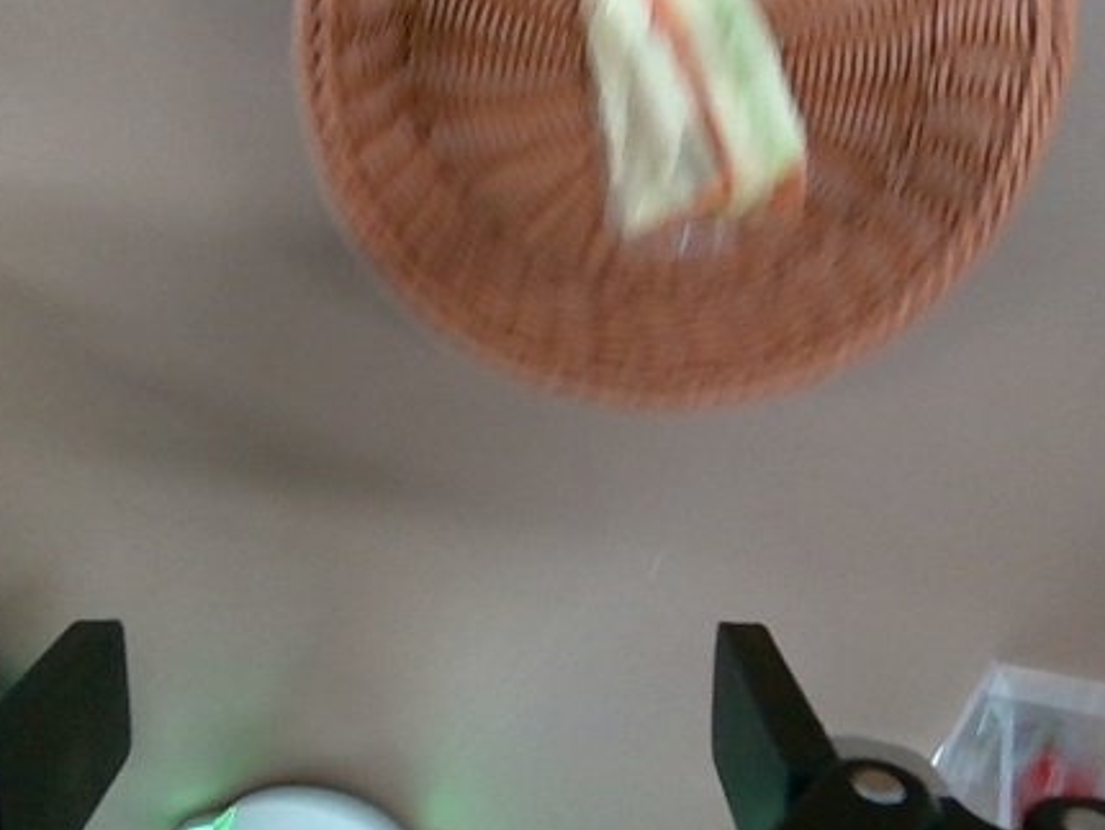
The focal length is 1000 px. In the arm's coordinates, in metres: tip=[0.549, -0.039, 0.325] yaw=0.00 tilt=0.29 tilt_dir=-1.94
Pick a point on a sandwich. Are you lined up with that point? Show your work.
Sandwich: pixel (684, 42)
Spot straight below the gripper: (542, 140)
Offset right in the image ≈ 0.053 m
Offset up in the image ≈ 0.058 m
Image right, in the arm's axes = (cos(yaw), sin(yaw)) = (cos(0.00), sin(0.00)) = (1.000, 0.000)
Image up, in the arm's axes = (-sin(yaw), cos(yaw)) = (0.000, 1.000)
Move = offset right × image right + offset up × image up = 0.053 × (1.000, 0.000) + 0.058 × (0.000, 1.000) = (0.053, 0.058) m
Target = tip + move = (0.549, -0.039) + (0.053, 0.058) = (0.602, 0.019) m
Length of the move = √(0.053² + 0.058²) = 0.079 m
Lined up (within 0.02 m)? 0.079 ≥ 0.02, so no
